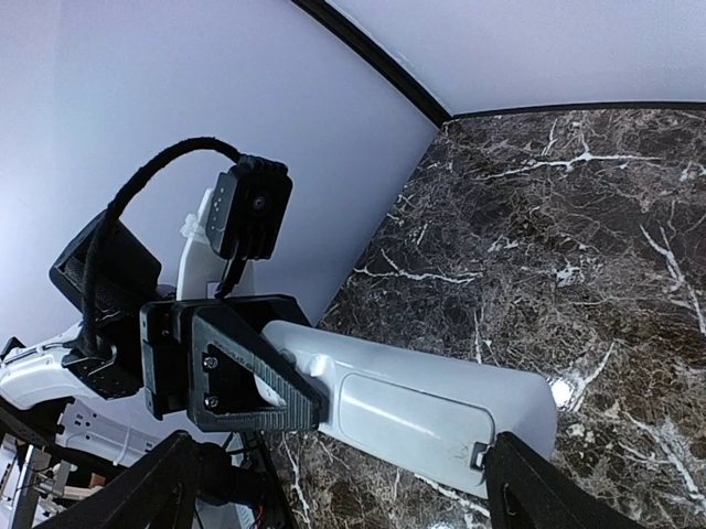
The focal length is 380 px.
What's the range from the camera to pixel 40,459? Pixel 40,459 sits about 0.624 m away.
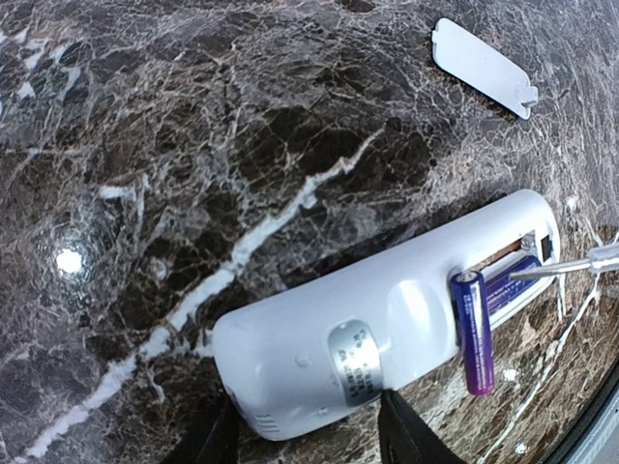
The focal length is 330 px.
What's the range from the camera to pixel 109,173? Pixel 109,173 sits about 0.084 m away.
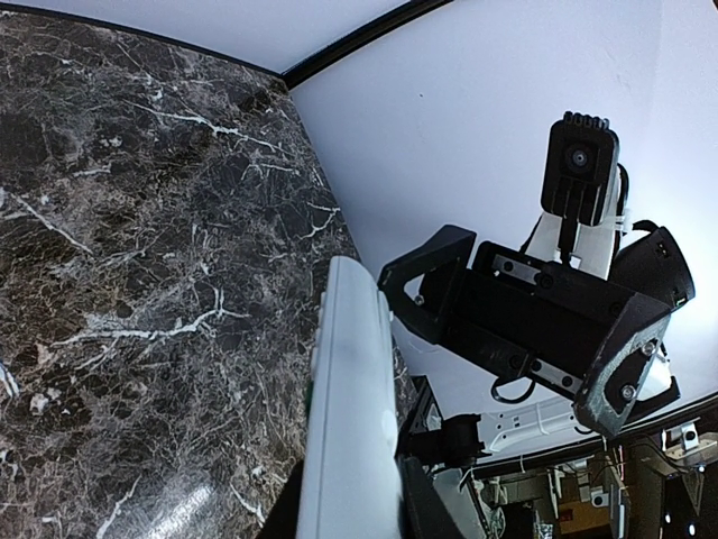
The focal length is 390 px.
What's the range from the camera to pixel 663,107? Pixel 663,107 sits about 0.518 m away.
